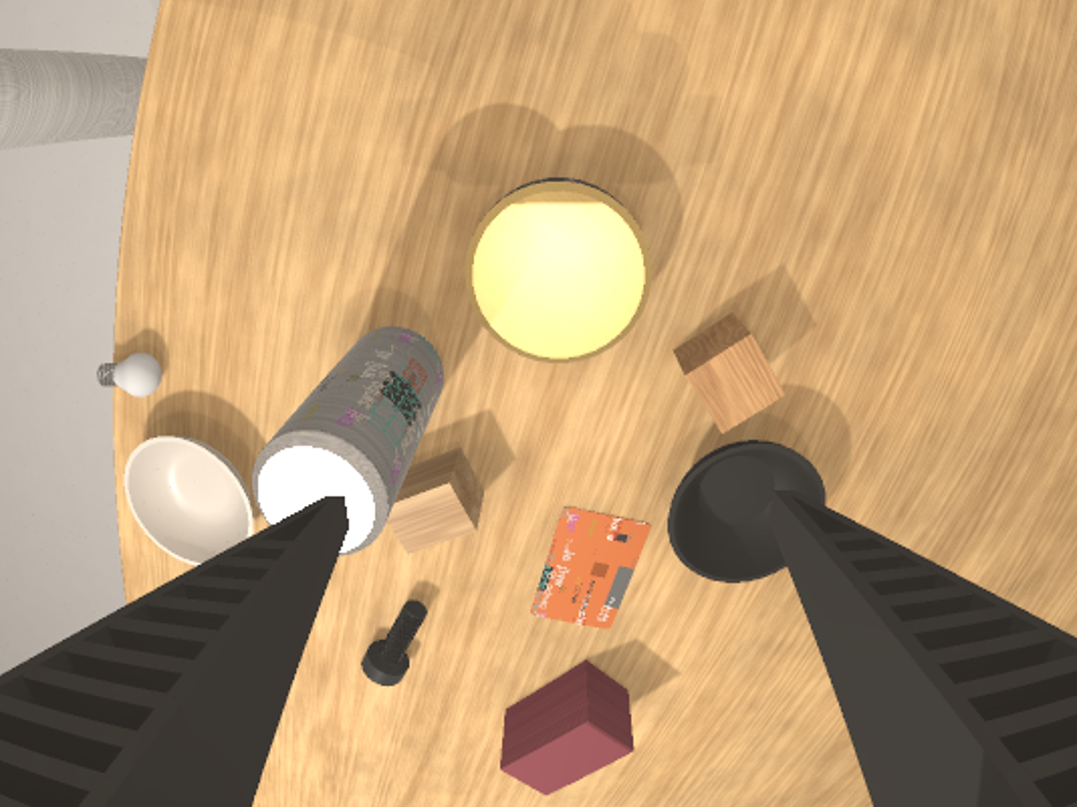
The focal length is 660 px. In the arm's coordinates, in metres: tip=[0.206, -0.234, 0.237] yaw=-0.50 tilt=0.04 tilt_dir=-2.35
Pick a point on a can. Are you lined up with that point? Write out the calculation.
Can: at (557, 271)
Where the gripper would land: (560, 265)
Offset right in the image ≈ -0.001 m
Offset up in the image ≈ -0.003 m
Image right, in the arm's axes = (cos(yaw), sin(yaw)) = (cos(-0.50), sin(-0.50)) = (0.878, -0.479)
Image up, in the arm's axes = (-sin(yaw), cos(yaw)) = (0.479, 0.878)
Move = offset right × image right + offset up × image up = -0.001 × (0.878, -0.479) + (-0.003) × (0.479, 0.878) = (-0.002, -0.002) m
Target = tip + move = (0.206, -0.234) + (-0.002, -0.002) = (0.204, -0.236) m
Distance to move = √((-0.002)² + (-0.002)²) = 0.003 m
Lined up (within 0.02 m)? 0.003 < 0.02, so yes
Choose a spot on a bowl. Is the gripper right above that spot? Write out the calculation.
Bowl: at (737, 509)
Where the gripper would land: (560, 265)
Offset right in the image ≈ 0.101 m
Offset up in the image ≈ -0.148 m
Image right, in the arm's axes = (cos(yaw), sin(yaw)) = (cos(-0.50), sin(-0.50)) = (0.878, -0.479)
Image up, in the arm's axes = (-sin(yaw), cos(yaw)) = (0.479, 0.878)
Move = offset right × image right + offset up × image up = 0.101 × (0.878, -0.479) + (-0.148) × (0.479, 0.878) = (0.018, -0.178) m
Target = tip + move = (0.206, -0.234) + (0.018, -0.178) = (0.224, -0.412) m
Distance to move = √(0.018² + (-0.178)²) = 0.179 m
Lined up (within 0.02 m)? 0.179 ≥ 0.02, so no
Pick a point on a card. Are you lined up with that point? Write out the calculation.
Card: at (589, 567)
Where the gripper would land: (560, 265)
Offset right in the image ≈ 0.015 m
Offset up in the image ≈ -0.190 m
Image right, in the arm's axes = (cos(yaw), sin(yaw)) = (cos(-0.50), sin(-0.50)) = (0.878, -0.479)
Image up, in the arm's axes = (-sin(yaw), cos(yaw)) = (0.479, 0.878)
Move = offset right × image right + offset up × image up = 0.015 × (0.878, -0.479) + (-0.190) × (0.479, 0.878) = (-0.078, -0.174) m
Target = tip + move = (0.206, -0.234) + (-0.078, -0.174) = (0.128, -0.408) m
Distance to move = √((-0.078)² + (-0.174)²) = 0.191 m
Lined up (within 0.02 m)? 0.191 ≥ 0.02, so no
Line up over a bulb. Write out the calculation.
Bulb: at (132, 374)
Where the gripper would land: (560, 265)
Offset right in the image ≈ -0.242 m
Offset up in the image ≈ -0.049 m
Image right, in the arm's axes = (cos(yaw), sin(yaw)) = (cos(-0.50), sin(-0.50)) = (0.878, -0.479)
Image up, in the arm's axes = (-sin(yaw), cos(yaw)) = (0.479, 0.878)
Move = offset right × image right + offset up × image up = -0.242 × (0.878, -0.479) + (-0.049) × (0.479, 0.878) = (-0.236, 0.073) m
Target = tip + move = (0.206, -0.234) + (-0.236, 0.073) = (-0.030, -0.161) m
Distance to move = √((-0.236)² + 0.073²) = 0.247 m
Lined up before the move (within 0.02 m)? 0.247 ≥ 0.02, so no
